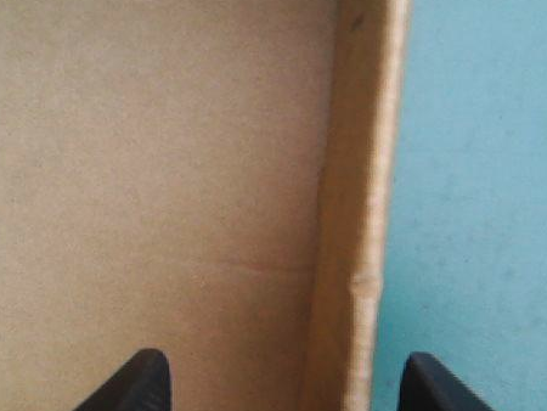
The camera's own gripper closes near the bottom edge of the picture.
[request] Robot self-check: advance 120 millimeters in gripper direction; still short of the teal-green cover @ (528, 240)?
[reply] no
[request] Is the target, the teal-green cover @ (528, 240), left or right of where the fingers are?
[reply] right
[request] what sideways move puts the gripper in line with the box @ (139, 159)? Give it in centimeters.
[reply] left: 4.5 centimeters
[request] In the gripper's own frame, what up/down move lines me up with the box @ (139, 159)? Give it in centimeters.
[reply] up: 2.8 centimeters
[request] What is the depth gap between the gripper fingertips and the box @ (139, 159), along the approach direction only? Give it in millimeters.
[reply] about 84 millimeters
